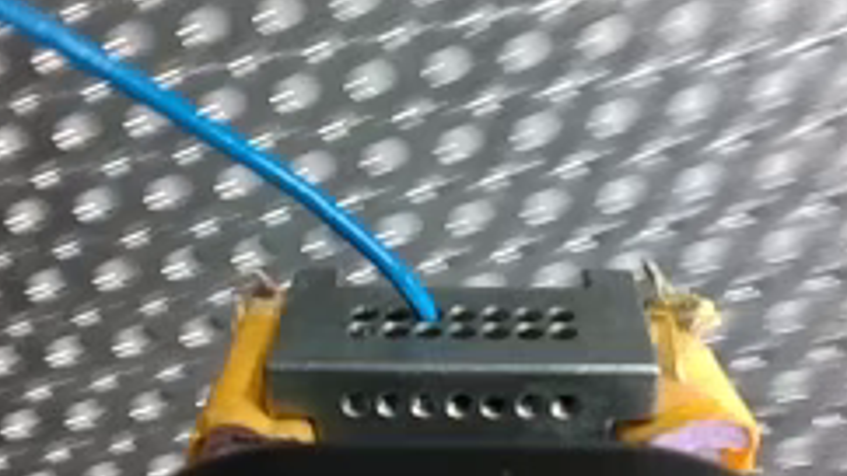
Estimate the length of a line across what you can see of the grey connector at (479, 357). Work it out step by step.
True span ≈ 4.3 cm
Edges: (267, 357), (656, 357)
Span in the image = 656 − 267 = 389 px
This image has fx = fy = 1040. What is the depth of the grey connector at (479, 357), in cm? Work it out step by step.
Depth = focal length × true span ÷ span in the image = 1040 × 4.3 ÷ 389 = 11.5 cm
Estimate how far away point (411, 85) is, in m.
0.27
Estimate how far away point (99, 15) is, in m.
0.27
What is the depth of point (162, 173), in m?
0.28
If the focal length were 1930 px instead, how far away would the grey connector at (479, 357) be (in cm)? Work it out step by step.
Depth = focal length × true span ÷ span in the image = 1930 × 4.3 ÷ 389 = 21.3 cm
